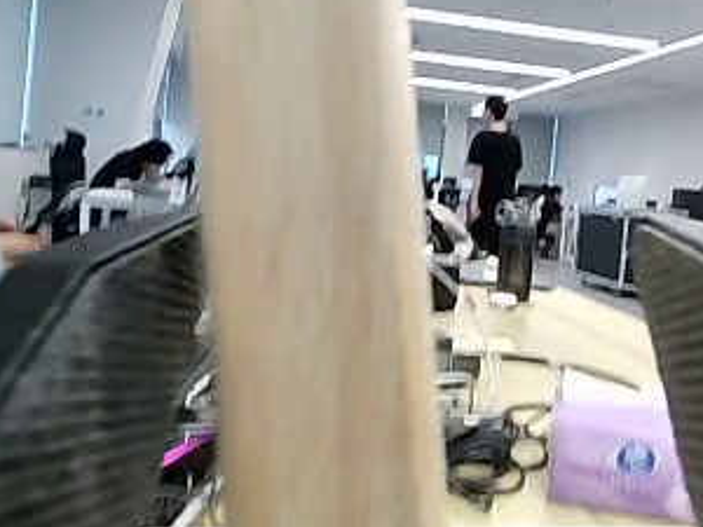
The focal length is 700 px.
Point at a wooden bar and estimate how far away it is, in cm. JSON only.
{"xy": [362, 464], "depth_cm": 6.7}
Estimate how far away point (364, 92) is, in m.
0.07
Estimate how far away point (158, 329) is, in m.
0.08
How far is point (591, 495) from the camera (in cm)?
52.1
